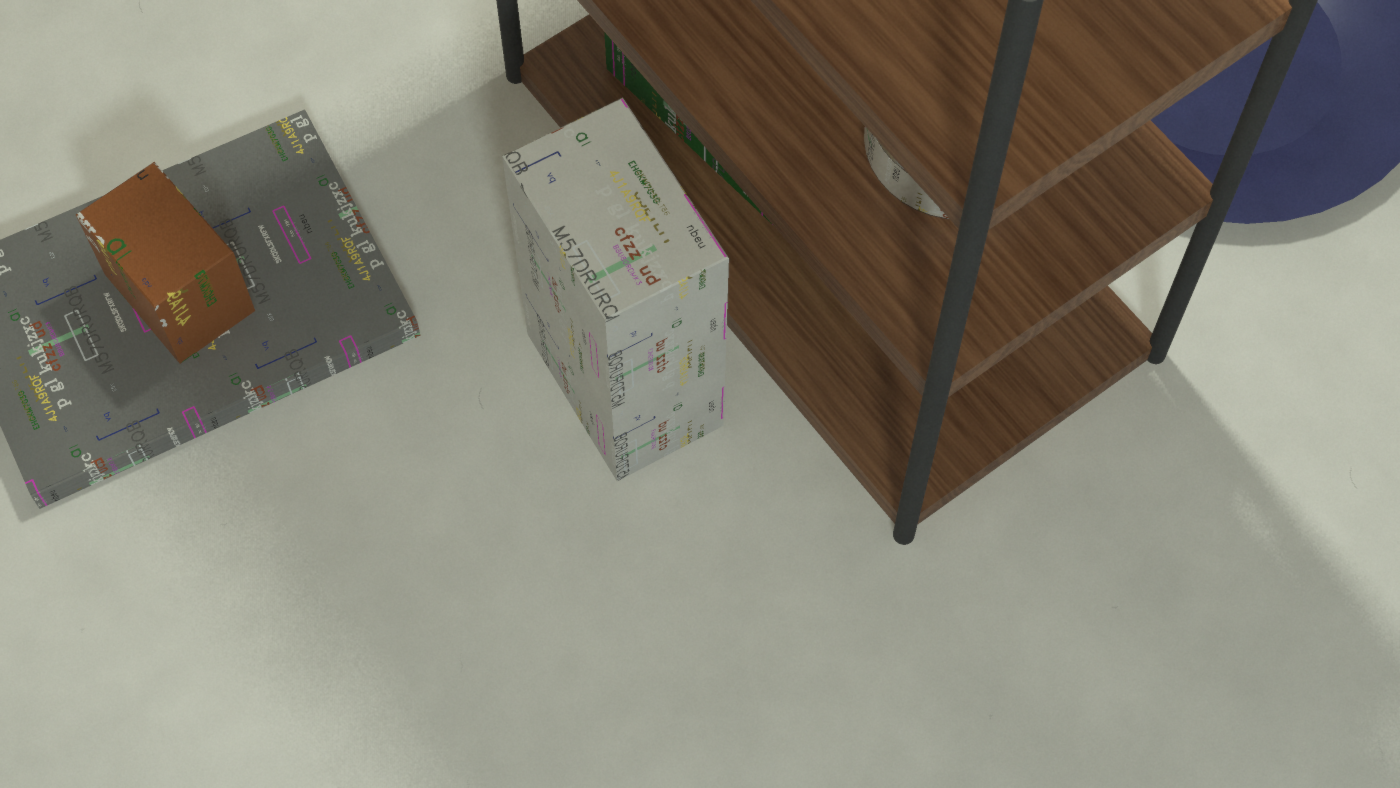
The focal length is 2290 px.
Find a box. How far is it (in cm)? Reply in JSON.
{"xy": [167, 262], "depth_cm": 112.3}
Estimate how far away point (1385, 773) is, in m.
1.099
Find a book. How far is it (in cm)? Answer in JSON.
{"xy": [119, 373], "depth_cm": 116.8}
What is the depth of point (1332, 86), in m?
1.260
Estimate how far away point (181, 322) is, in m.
1.141
